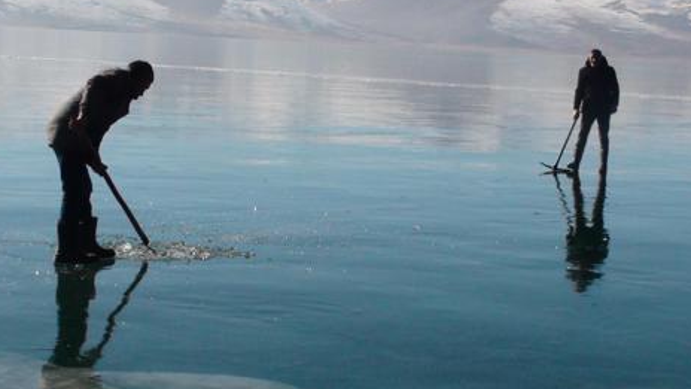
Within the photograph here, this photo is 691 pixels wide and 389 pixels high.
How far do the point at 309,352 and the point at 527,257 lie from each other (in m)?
3.54

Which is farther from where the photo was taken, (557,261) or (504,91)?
(504,91)

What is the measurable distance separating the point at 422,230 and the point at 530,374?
185 inches

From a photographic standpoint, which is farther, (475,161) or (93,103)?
(475,161)

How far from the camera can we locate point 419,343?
276 inches

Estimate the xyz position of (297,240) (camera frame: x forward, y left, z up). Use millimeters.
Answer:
(10285, 391, -374)

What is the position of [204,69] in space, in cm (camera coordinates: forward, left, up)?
(5167, 570, 507)

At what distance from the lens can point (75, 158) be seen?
351 inches

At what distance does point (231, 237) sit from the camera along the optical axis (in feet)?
33.9

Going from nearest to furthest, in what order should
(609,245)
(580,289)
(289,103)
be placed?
1. (580,289)
2. (609,245)
3. (289,103)

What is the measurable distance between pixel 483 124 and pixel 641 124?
388 centimetres

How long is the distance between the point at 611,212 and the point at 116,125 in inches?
389

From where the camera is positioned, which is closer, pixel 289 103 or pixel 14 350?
pixel 14 350

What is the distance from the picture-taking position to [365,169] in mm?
15574

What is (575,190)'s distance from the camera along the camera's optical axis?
14609mm

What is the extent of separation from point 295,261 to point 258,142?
929 centimetres

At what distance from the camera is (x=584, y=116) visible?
16.2 meters

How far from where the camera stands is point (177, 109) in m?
25.2

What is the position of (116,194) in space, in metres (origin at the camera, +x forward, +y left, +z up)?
(9.12, 1.64, 0.00)

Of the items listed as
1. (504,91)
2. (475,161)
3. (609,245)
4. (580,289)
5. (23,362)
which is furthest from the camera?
(504,91)

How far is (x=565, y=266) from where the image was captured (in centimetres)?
955

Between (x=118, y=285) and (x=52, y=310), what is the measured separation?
2.76 ft

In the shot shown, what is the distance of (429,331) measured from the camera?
731 cm
